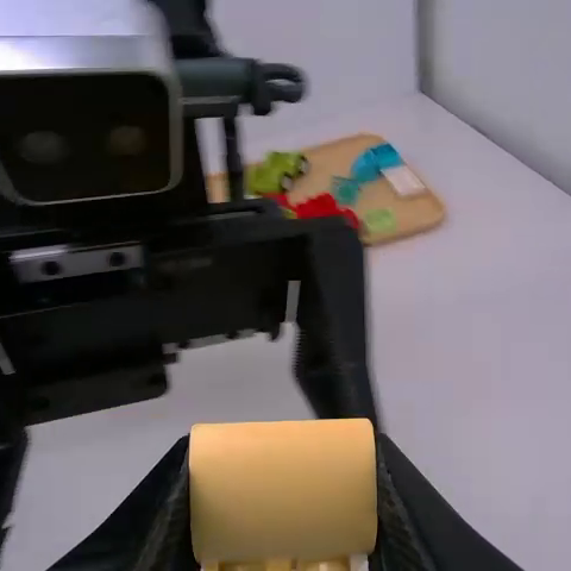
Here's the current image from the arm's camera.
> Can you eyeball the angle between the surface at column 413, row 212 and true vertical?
90 deg
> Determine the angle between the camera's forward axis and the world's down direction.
50 deg
